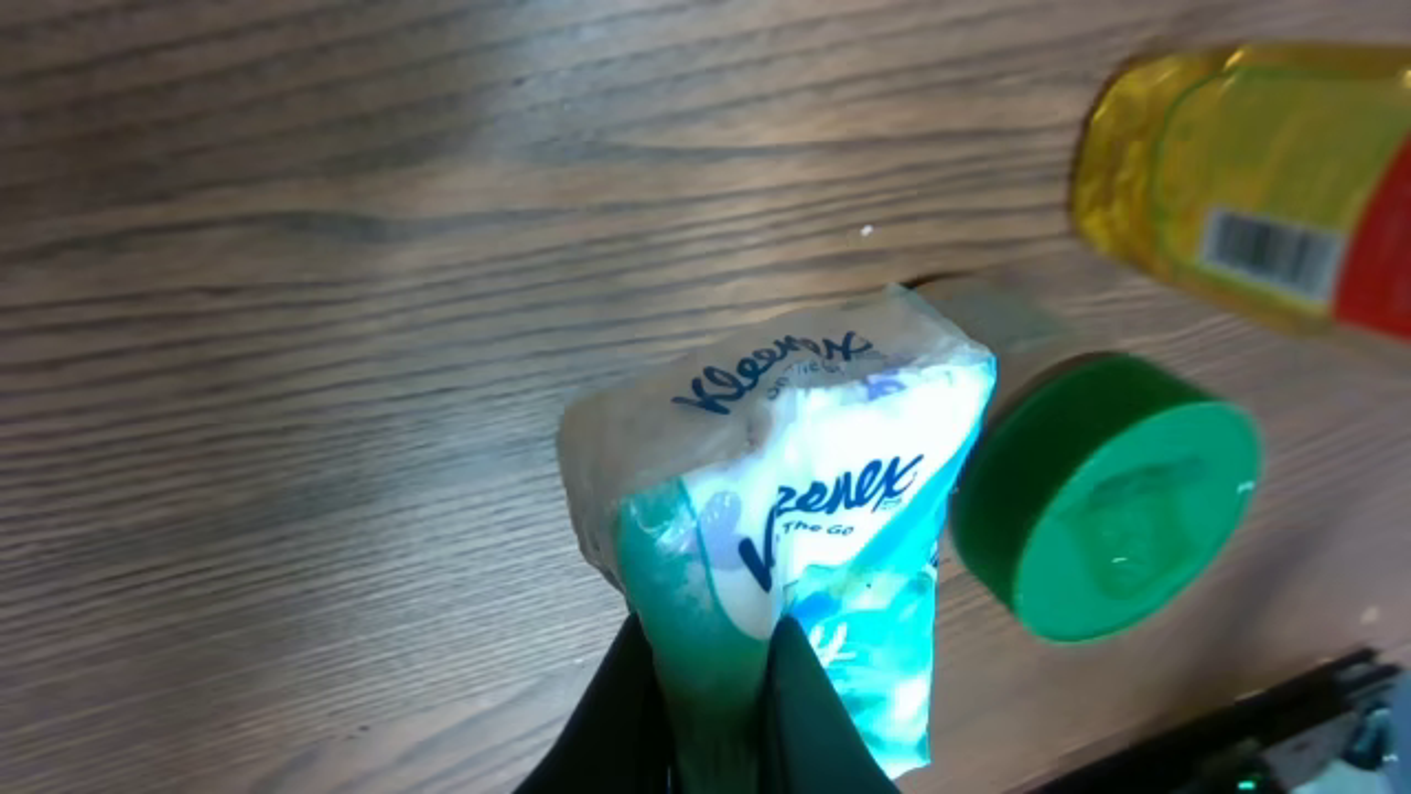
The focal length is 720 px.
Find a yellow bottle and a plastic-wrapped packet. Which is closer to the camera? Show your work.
Yellow bottle: pixel (1242, 177), depth ≈ 16.6 cm
Plastic-wrapped packet: pixel (761, 464), depth ≈ 7.1 cm
Compare the depths: 7.1 < 16.6
Answer: plastic-wrapped packet
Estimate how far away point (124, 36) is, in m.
0.129
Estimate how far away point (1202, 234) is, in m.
0.178
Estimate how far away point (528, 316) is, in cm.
17.7
